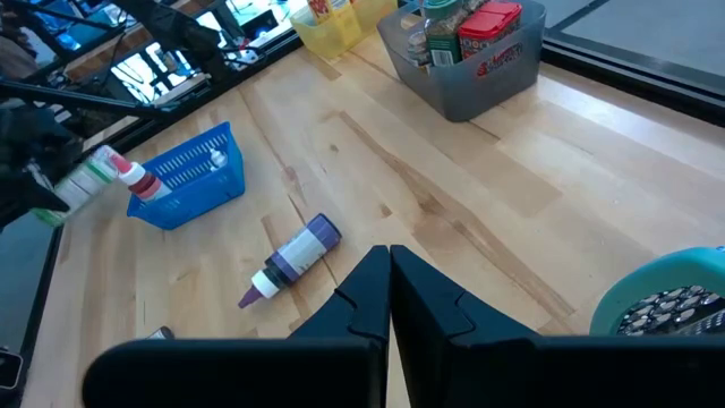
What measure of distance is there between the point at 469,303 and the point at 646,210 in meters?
0.310

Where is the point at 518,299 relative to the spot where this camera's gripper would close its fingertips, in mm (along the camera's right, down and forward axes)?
(111, 56, 177)

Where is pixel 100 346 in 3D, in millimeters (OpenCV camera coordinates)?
(-298, 161, 411)

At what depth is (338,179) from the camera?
45.0cm

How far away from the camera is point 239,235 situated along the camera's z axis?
1.474 ft

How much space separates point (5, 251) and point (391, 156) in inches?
27.62

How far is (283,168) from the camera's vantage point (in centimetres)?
50.6

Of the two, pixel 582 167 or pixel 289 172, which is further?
pixel 289 172

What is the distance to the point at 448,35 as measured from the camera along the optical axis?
1.394ft

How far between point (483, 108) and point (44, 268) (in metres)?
0.675

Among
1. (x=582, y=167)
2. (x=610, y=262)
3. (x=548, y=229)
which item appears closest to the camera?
(x=610, y=262)

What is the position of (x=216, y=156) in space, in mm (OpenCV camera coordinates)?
(-199, -65, 499)

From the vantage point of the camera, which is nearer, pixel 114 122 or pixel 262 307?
pixel 262 307

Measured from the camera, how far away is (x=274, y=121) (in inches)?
23.56

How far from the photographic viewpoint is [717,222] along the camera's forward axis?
0.271m

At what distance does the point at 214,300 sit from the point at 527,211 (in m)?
0.331

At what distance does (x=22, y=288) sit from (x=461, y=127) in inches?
26.25

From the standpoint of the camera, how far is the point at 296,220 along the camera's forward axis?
43.1 cm

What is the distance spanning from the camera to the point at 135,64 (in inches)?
72.48

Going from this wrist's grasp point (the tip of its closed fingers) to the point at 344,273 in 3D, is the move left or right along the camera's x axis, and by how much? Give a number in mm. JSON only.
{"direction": "left", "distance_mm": 28}

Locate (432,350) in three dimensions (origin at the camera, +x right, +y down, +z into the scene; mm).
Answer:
(12, 26, 65)

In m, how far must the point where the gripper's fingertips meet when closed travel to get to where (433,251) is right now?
0.240

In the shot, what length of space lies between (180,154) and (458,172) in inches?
15.51

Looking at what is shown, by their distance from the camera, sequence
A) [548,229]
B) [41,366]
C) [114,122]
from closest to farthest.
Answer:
1. [548,229]
2. [41,366]
3. [114,122]

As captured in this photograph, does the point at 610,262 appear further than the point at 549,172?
No

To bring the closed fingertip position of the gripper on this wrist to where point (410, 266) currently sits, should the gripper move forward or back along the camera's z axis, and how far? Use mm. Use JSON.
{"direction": "back", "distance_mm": 21}

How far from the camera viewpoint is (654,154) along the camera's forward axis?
1.064 ft
